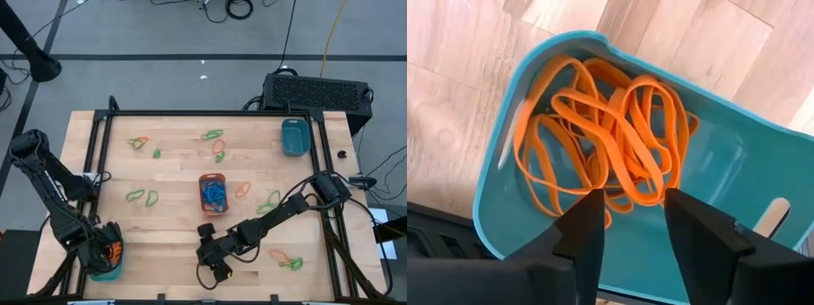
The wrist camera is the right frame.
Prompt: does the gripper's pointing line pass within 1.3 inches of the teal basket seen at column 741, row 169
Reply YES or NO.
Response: NO

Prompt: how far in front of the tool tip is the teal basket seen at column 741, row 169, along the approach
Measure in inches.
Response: 2.8

